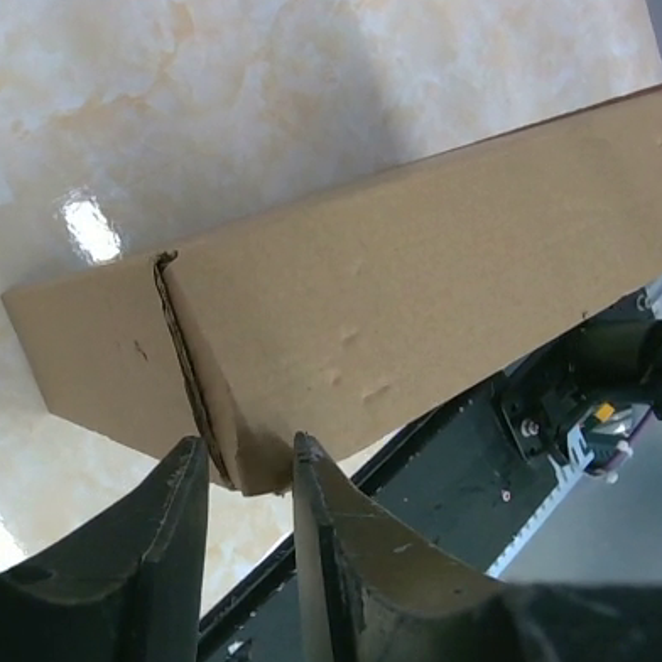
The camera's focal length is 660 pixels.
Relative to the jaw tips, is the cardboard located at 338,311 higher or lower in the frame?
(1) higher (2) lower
(1)

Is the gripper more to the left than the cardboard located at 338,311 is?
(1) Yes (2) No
(1)

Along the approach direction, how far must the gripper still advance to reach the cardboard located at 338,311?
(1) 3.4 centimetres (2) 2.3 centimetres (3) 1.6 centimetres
(1)

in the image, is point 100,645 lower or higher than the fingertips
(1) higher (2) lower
(2)

